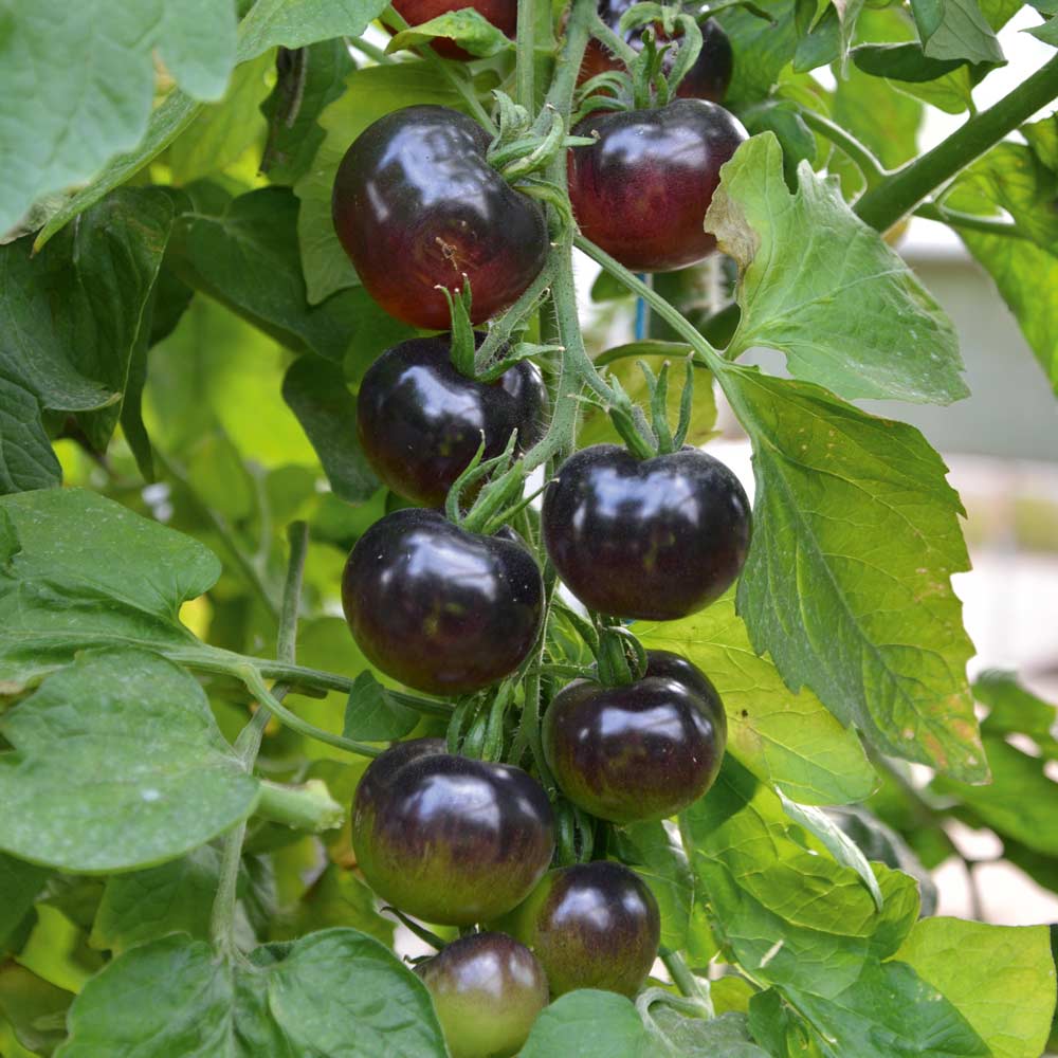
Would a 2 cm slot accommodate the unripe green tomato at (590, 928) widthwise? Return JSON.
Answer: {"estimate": false}
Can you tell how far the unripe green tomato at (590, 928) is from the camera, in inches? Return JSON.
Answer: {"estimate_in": 18.3}
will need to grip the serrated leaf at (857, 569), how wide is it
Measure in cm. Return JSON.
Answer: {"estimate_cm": 5.4}
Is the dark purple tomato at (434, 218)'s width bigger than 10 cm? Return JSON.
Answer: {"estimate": false}
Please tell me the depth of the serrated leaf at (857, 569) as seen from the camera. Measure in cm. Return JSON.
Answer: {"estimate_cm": 50.0}
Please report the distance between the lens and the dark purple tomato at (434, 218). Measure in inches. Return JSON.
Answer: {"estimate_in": 18.5}
